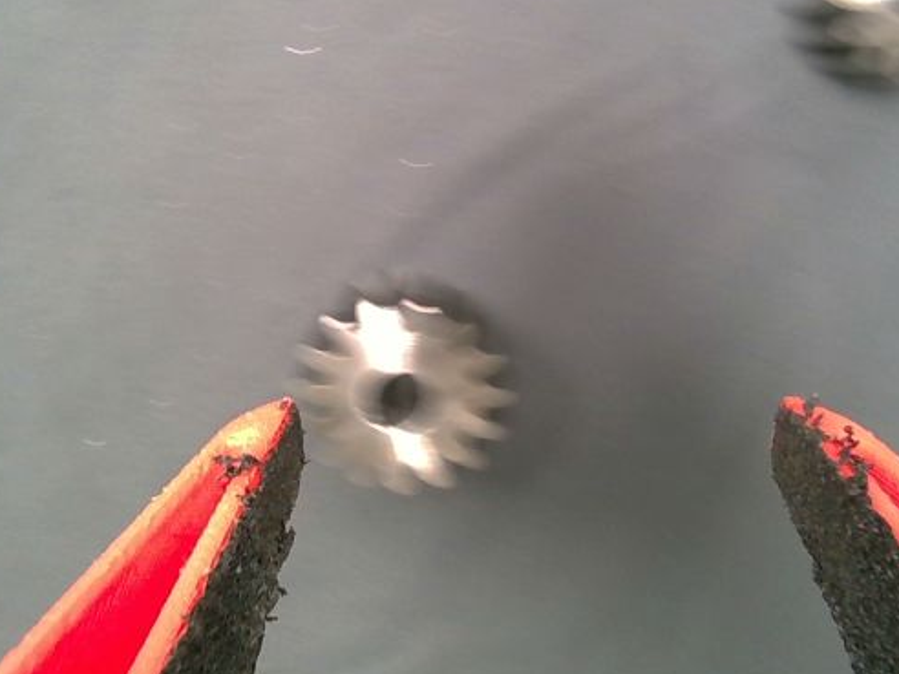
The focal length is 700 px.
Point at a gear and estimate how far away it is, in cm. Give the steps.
Position in the image: (401, 400)
Opposite edges: (311, 375), (490, 414)
Apparent size = sqrt((490 - 311)**2 + (414 - 375)**2) = 183 px
Physical size ~ 5.3 cm
Depth = focal length * physical size / apparent size = 700 * 5.3 / 183 = 20.3 cm
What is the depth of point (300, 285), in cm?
19.7
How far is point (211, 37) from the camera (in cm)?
18.0
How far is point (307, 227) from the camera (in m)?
0.193
